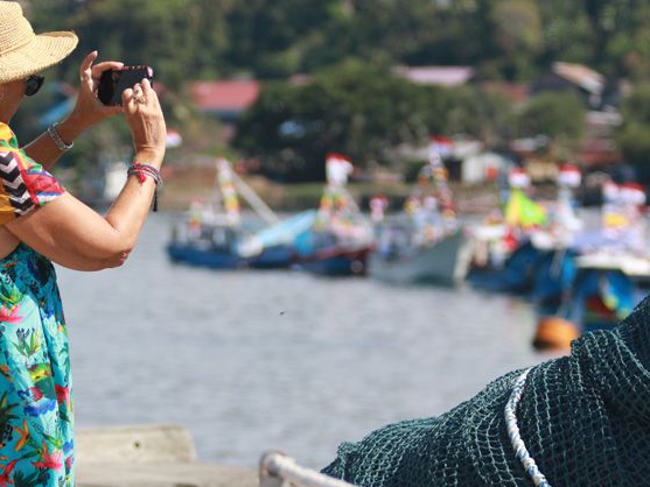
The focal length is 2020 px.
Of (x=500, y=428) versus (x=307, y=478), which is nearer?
(x=307, y=478)

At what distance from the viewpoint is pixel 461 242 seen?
50.5 m

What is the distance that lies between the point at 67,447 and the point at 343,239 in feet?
165

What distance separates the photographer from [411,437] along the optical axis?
13.8 feet

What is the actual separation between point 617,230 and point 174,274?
18459 millimetres

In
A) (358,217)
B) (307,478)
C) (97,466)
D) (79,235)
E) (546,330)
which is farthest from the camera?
(358,217)

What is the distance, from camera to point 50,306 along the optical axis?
382cm

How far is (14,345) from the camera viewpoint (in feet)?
12.2

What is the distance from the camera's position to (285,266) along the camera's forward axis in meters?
56.0

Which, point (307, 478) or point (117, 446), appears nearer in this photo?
point (307, 478)

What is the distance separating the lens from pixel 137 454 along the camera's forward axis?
9.01 metres

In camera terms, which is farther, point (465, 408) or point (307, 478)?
point (465, 408)

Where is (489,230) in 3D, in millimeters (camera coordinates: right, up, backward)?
(4180, 342, -51579)

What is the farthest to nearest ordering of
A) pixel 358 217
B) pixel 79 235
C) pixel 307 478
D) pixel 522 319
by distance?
pixel 358 217
pixel 522 319
pixel 79 235
pixel 307 478

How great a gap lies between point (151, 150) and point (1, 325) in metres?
0.49

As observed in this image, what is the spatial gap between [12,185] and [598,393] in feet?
3.83

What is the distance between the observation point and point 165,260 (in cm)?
6243

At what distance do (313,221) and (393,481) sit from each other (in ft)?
175

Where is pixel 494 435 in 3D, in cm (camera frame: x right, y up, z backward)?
(33, -37, -391)

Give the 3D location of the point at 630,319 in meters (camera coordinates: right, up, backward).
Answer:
(0.60, -0.15, -3.98)

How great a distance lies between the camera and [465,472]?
3.89m

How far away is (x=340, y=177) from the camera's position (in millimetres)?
51442

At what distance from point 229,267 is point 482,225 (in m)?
7.18
